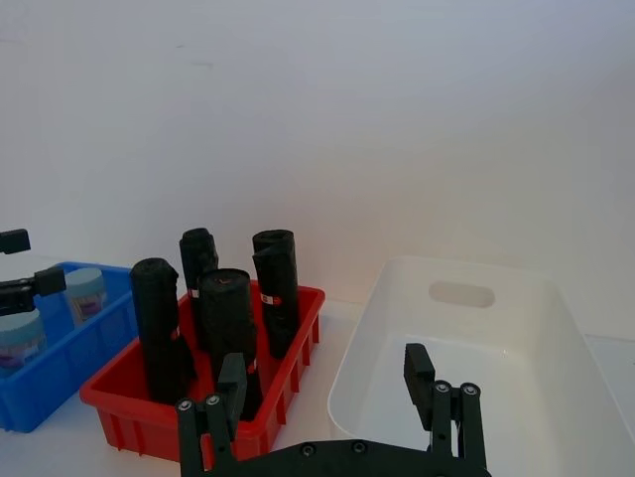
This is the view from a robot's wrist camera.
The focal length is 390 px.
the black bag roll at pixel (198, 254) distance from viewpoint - 0.450 m
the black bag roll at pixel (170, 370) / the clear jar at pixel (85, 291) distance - 0.205 m
